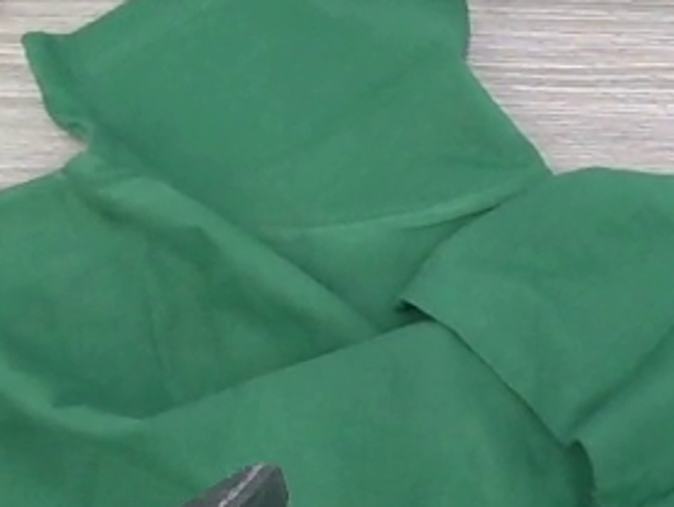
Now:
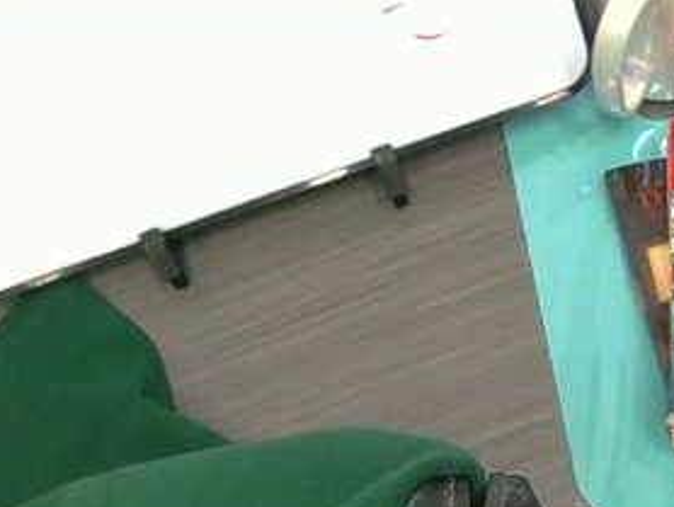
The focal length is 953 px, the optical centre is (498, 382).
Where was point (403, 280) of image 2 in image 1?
out of view
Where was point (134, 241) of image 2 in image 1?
out of view
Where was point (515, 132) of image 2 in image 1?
out of view
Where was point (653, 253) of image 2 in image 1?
out of view
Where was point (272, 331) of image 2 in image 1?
[592, 84]
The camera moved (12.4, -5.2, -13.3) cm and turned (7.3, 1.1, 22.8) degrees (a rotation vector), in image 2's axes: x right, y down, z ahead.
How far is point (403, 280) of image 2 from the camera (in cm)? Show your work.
In image 1: out of view, so can't triangulate
Estimated depth ~ 57.0 cm
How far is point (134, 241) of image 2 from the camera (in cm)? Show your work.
In image 1: out of view, so can't triangulate
Estimated depth ~ 56.5 cm
